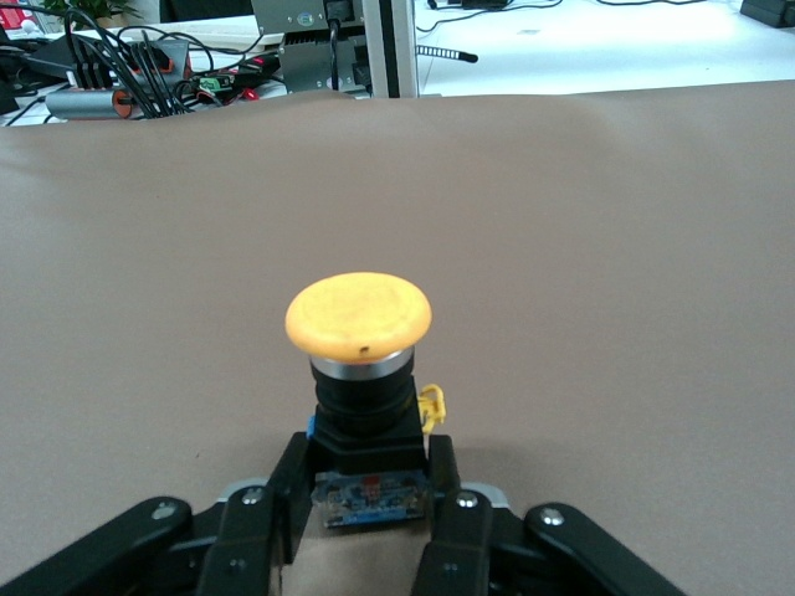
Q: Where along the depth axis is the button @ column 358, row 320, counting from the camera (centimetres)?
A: approximately 12.0 cm
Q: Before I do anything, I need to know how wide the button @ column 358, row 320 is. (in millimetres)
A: approximately 38 mm
